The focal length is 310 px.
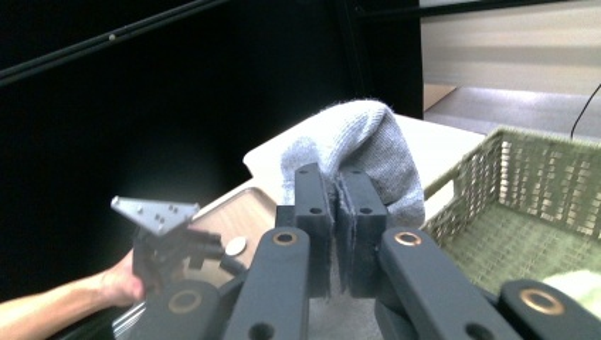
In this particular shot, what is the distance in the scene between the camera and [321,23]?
150.5 centimetres

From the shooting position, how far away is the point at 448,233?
1.258 ft

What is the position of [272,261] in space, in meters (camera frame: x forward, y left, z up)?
(0.062, 0.005, -0.019)

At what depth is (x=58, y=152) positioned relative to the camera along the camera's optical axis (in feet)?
3.714

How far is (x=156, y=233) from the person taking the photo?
13.98 inches

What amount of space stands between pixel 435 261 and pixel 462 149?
553 mm

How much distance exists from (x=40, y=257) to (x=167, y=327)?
62.28 inches

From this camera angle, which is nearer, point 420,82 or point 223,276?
point 223,276

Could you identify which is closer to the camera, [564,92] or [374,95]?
[564,92]

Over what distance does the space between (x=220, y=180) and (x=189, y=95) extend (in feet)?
1.412

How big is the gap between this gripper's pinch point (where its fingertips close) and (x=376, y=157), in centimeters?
2.2

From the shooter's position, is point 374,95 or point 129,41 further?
point 374,95

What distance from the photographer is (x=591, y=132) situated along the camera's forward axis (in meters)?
1.382

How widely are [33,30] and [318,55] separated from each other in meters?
1.119

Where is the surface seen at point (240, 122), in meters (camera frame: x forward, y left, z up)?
(1.462, 0.282, 0.220)

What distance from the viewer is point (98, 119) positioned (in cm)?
116.0

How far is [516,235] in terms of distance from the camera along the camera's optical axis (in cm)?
37.2

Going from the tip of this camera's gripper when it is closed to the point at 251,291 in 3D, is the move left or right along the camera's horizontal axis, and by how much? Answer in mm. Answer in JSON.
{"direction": "left", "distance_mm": 17}

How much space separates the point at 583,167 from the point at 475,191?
0.105m

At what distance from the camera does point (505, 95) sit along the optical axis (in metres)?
1.859

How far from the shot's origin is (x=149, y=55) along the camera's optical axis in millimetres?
1179

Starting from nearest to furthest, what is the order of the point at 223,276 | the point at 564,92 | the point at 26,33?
the point at 223,276, the point at 26,33, the point at 564,92

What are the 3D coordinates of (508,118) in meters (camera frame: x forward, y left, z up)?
(1.676, -1.143, 0.278)

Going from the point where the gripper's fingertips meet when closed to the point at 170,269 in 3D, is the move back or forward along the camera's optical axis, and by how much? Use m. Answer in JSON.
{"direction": "forward", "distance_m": 0.258}

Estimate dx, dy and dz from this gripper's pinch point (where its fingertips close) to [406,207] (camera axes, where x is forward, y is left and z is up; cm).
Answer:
(0.9, -3.3, -0.9)

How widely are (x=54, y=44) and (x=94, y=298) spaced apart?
3.266 ft

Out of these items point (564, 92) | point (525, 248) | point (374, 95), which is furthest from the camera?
point (374, 95)
